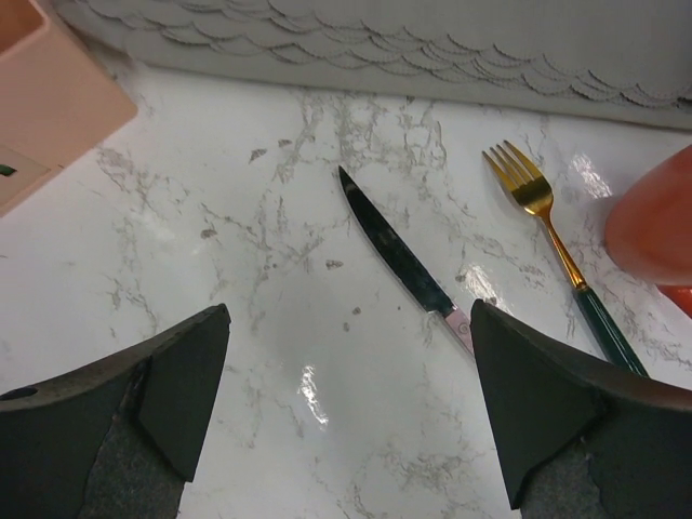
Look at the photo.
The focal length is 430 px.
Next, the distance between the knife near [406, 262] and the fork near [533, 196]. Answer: 0.092 m
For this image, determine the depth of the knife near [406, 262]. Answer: 0.273 m
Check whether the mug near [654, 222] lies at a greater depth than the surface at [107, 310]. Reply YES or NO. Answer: NO
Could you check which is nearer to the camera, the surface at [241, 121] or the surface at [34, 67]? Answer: the surface at [34, 67]
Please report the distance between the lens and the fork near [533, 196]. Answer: 0.272 m
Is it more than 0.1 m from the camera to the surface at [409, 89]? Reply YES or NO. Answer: YES
